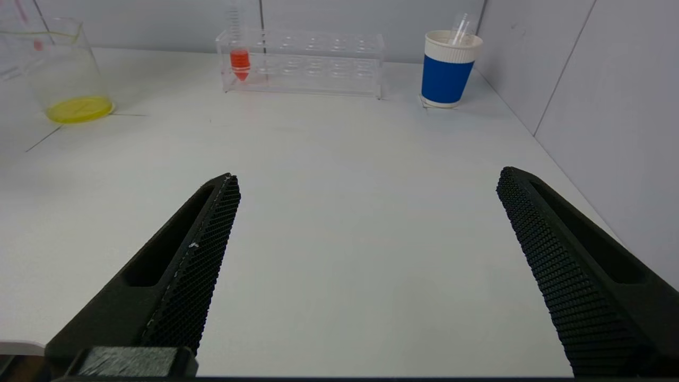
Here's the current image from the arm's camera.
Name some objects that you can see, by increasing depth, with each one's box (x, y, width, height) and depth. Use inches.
- clear plastic beaker: [0, 18, 114, 105], 14.9 in
- blue paper cup: [421, 30, 62, 78], 18.1 in
- clear plastic tube: [227, 0, 23, 81], 19.6 in
- red liquid centrifuge tube: [230, 49, 20, 32], 19.6 in
- clear test tube rack: [216, 29, 168, 70], 23.8 in
- clear plastic tube: [448, 13, 30, 33], 24.3 in

